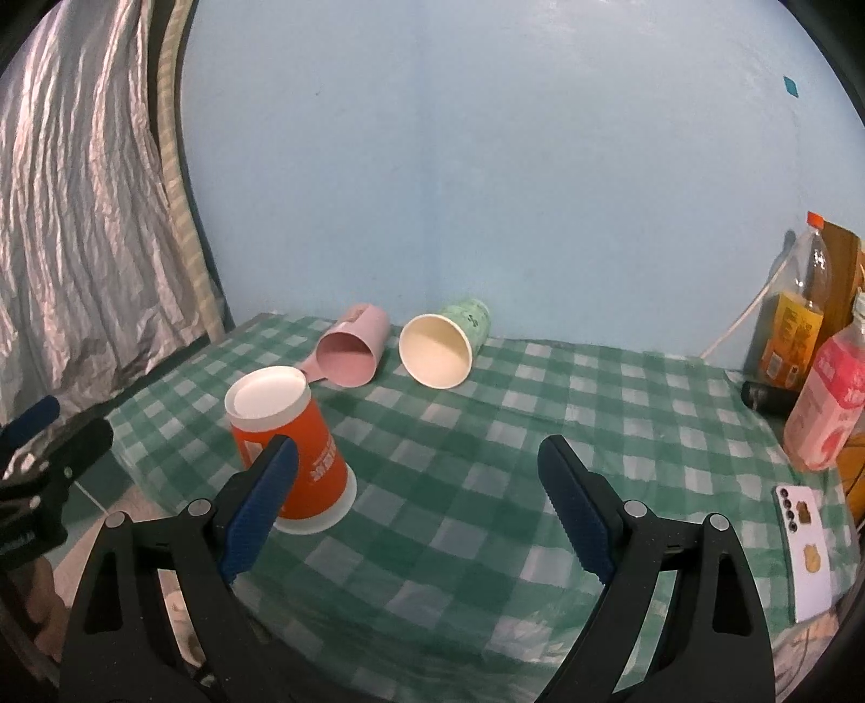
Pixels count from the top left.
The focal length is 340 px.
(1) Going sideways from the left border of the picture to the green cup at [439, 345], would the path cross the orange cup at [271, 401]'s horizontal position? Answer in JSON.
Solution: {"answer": "yes"}
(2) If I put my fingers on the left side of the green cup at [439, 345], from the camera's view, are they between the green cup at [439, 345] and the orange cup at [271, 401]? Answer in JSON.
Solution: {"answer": "yes"}
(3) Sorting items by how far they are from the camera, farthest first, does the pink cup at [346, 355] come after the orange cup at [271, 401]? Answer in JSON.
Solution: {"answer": "no"}
